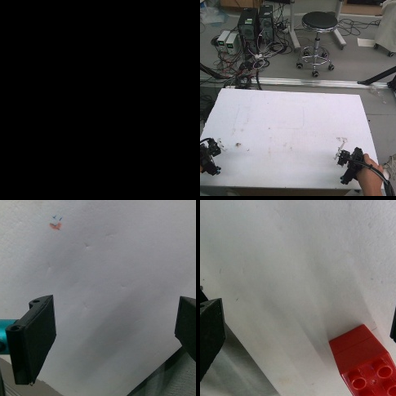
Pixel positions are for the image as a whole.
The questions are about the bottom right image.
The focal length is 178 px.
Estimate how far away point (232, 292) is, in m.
0.129
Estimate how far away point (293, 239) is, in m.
0.119
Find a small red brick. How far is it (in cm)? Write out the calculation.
Position in the image: (367, 362)
Edge pixels: (343, 379), (389, 355)
Apparent size = √((389 − 343)² + (379 − 355)²) = 52 px
Real size ≈ 3.0 cm
Depth = focal length × real size ÷ apparent size = 178 × 3.0 ÷ 52 = 10.3 cm
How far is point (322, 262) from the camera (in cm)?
12.4
